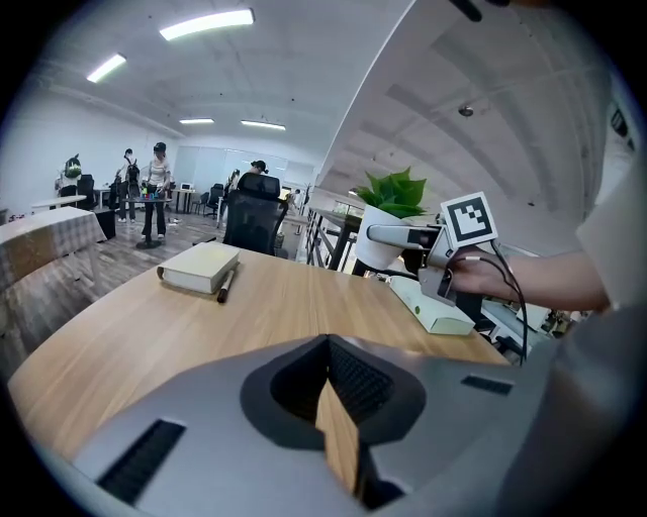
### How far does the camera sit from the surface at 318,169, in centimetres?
I'd say 462.2 centimetres.

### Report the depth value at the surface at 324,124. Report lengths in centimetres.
Looks like 362.1 centimetres.

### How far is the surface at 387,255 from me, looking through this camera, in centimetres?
The camera is 25.6 centimetres from the surface at 387,255.

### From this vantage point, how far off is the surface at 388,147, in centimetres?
Approximately 365.1 centimetres.

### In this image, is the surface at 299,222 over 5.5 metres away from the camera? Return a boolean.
False

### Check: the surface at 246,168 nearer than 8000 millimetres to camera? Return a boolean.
True

